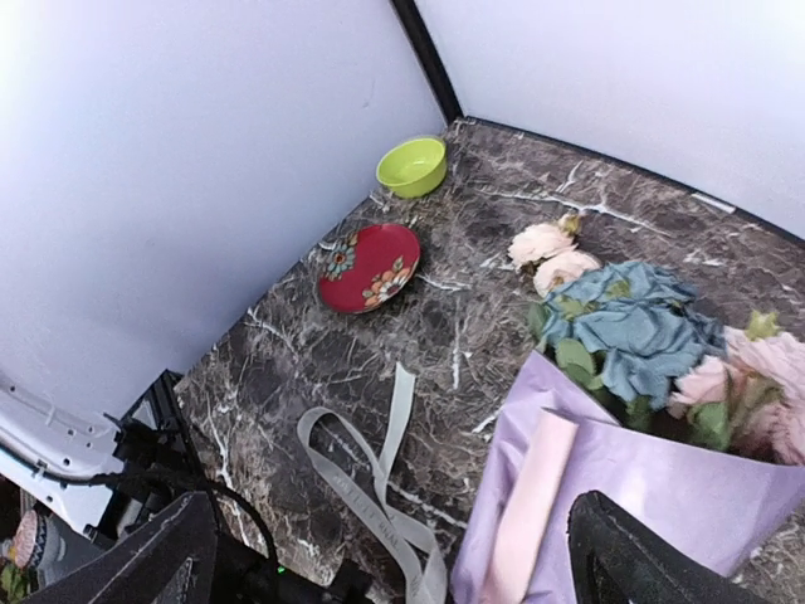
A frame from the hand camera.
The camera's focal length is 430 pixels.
A person stands in front of the camera, facing it. Which of their hands, left or right, is farther from the lilac paper at (713, 503)?
right
Starting at the middle of the photo, does the path to the bouquet at (652, 405) head towards or away from the left border?
away from
From the camera's view, which way should the cream-beige lettered fabric ribbon at (398, 531) be slid if it is meant to get closer to the bouquet at (652, 405) sideways: right or left?
right
Is the lilac paper at (713, 503) neither right of the centre nor in the exact middle of the photo?
no
